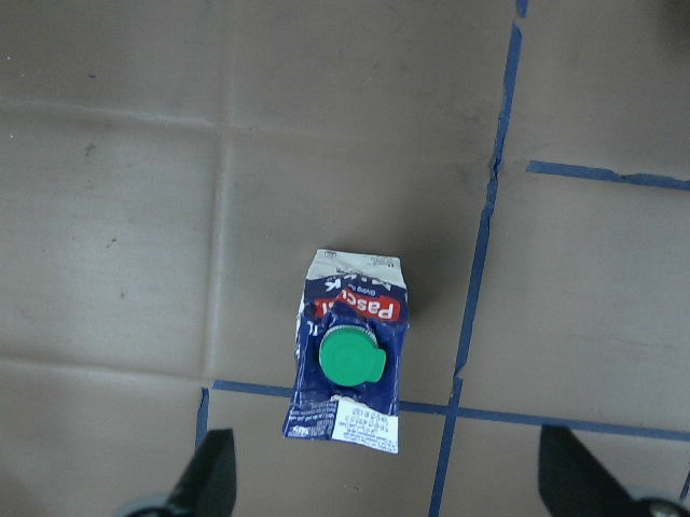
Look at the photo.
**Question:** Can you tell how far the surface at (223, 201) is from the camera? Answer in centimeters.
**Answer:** 43.7cm.

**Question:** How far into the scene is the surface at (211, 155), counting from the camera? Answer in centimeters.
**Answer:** 42.9cm.

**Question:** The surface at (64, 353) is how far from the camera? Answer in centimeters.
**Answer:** 46.8cm.

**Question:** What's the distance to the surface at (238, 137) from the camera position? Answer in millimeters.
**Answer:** 426mm.

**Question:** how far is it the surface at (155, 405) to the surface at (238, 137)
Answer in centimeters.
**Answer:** 26.5cm.

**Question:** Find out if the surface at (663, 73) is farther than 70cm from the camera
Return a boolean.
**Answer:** False

